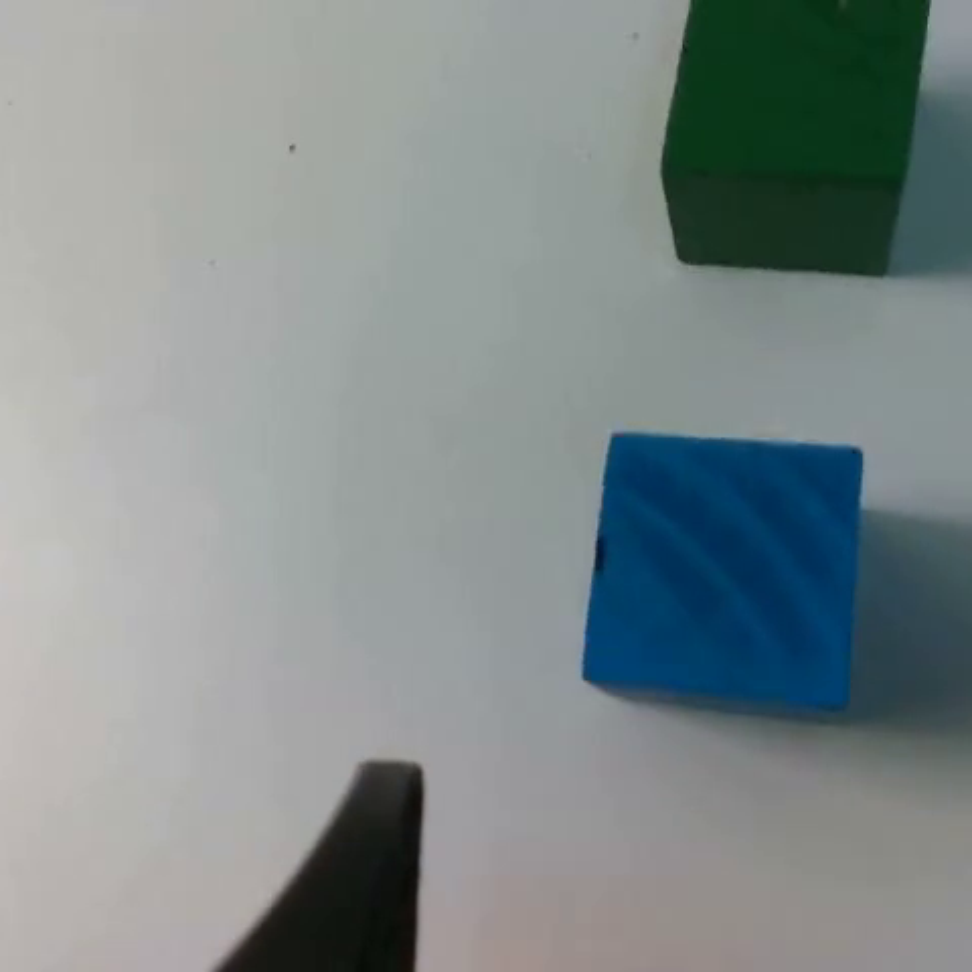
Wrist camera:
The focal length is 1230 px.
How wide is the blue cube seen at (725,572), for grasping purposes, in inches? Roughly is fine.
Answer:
Around 2 in, I'd say.
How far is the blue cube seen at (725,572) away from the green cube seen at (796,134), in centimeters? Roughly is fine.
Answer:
Just about 9 cm.
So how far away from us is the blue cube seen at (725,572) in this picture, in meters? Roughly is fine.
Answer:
0.24 m, roughly.
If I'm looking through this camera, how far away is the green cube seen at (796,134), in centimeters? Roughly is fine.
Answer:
About 25 cm.
